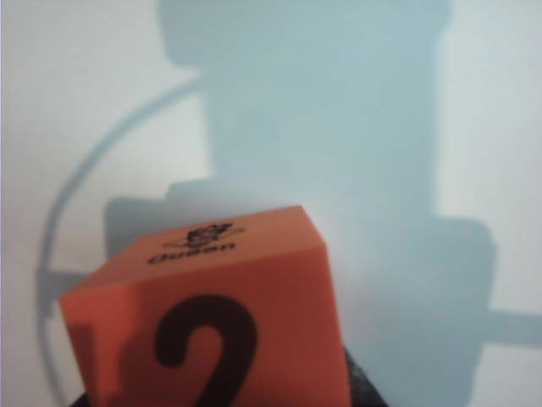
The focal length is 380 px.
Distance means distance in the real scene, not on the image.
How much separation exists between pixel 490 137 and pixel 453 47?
0.088 ft

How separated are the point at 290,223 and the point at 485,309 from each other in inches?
2.72

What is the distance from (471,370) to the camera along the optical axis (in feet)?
0.393

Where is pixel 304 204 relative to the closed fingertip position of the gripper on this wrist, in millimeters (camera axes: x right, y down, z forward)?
(18, -36, 23)

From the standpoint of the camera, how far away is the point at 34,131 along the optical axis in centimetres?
12.9

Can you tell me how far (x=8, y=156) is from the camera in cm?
13.2

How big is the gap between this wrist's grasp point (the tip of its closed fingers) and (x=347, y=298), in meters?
0.042

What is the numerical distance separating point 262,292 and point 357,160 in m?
0.061

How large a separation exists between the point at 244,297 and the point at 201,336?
0.035ft

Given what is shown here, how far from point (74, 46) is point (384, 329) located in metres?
0.132

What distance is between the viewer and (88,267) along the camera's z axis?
0.135 m

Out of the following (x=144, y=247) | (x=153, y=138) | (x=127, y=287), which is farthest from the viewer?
(x=153, y=138)

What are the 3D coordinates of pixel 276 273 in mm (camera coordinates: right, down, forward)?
(0, 12, 68)

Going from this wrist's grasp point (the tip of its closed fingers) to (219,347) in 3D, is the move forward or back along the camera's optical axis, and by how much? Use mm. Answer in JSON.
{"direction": "back", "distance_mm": 26}

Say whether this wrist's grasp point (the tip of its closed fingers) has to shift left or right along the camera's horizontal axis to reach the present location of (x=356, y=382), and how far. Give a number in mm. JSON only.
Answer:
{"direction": "right", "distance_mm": 26}

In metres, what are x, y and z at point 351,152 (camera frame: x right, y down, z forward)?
(0.022, -0.015, 0.114)

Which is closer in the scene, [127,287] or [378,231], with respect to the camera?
[127,287]

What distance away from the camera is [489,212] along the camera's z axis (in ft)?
0.364

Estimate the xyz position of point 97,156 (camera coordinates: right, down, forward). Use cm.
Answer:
(-5.8, -1.5, 12.7)

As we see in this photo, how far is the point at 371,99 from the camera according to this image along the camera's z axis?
111 mm

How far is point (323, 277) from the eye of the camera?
6.8 centimetres

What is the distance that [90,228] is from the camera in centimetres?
13.2

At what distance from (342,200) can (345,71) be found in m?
0.037

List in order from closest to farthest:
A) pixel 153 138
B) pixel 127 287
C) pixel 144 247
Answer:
pixel 127 287 < pixel 144 247 < pixel 153 138

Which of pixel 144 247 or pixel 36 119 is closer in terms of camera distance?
pixel 144 247

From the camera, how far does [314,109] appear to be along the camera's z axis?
11.4 centimetres

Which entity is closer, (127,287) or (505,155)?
(127,287)
